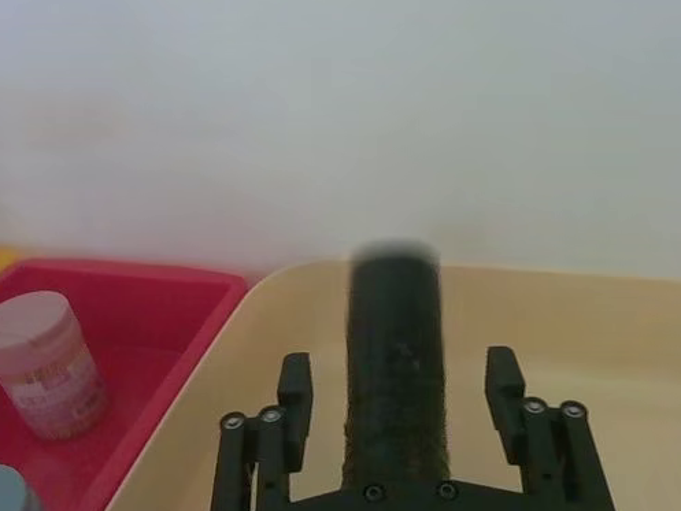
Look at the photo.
Quick one: depth of the spot at 491,8? Give it in centimetres.
Answer: Close to 25.9 centimetres.
Looking at this photo, is the spot at 251,77 or the spot at 118,458 farther from where the picture was taken?
Answer: I'd go with the spot at 251,77.
The spot at 326,77 and the spot at 292,351: which is further from the camera?
Answer: The spot at 292,351 sits farther back.
How far from the camera would you say the spot at 489,219 is? Give it in centimetres.
Answer: Around 32.2 centimetres.
In three-dimensional space, how far apart are the spot at 118,458 and the spot at 491,8? Give it in centimetres.
Answer: Looks like 27.3 centimetres.
Estimate the real-world distance between the spot at 326,77 and the spot at 251,77. Give it in centimetres.
Answer: Roughly 4.4 centimetres.
How far back from the lens is the spot at 554,52? Give it in centimetres.
Answer: Around 26.3 centimetres.
